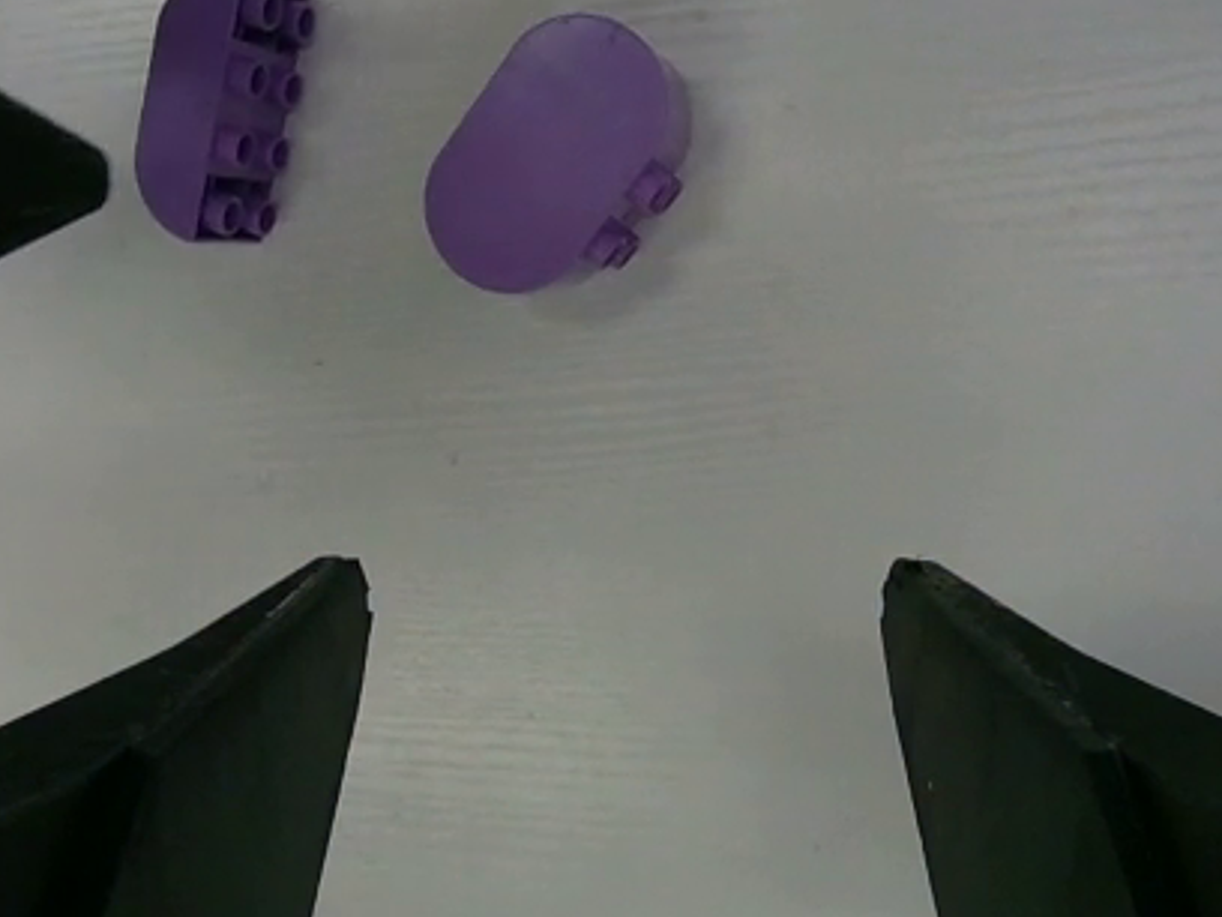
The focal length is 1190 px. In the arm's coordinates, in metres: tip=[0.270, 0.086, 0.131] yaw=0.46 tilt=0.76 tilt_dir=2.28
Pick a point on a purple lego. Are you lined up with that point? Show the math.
Purple lego: pixel (232, 28)
Spot straight below the gripper: (753, 439)
Error right in the image ~ -0.113 m
Error up in the image ~ 0.094 m
Image right, in the arm's axes = (cos(yaw), sin(yaw)) = (cos(0.46), sin(0.46)) = (0.896, 0.444)
Image up, in the arm's axes = (-sin(yaw), cos(yaw)) = (-0.444, 0.896)
Move = error right * image right + error up * image up = -0.113 * (0.896, 0.444) + 0.094 * (-0.444, 0.896) = (-0.143, 0.034) m
New position = tip + move = (0.270, 0.086) + (-0.143, 0.034) = (0.127, 0.120) m
Length of the move = sqrt((-0.143)**2 + 0.034**2) = 0.147 m
Lined up (within 0.02 m)? 0.147 >= 0.02, so no
